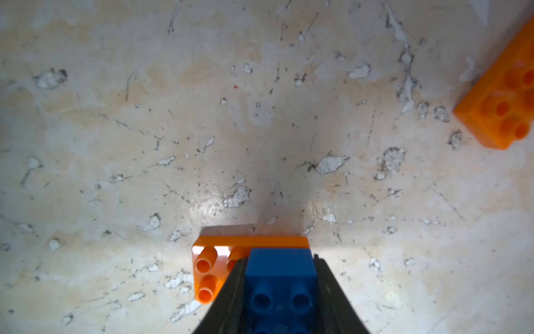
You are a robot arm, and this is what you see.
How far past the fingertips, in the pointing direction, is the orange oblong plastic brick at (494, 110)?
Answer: 32 millimetres
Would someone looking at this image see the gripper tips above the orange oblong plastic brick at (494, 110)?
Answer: no
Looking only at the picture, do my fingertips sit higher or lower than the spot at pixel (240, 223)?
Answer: lower
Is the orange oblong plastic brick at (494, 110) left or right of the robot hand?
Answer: right
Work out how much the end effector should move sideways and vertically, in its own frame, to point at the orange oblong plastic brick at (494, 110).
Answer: 108 millimetres right and 68 millimetres up
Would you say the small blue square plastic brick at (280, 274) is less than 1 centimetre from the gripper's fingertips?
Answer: no
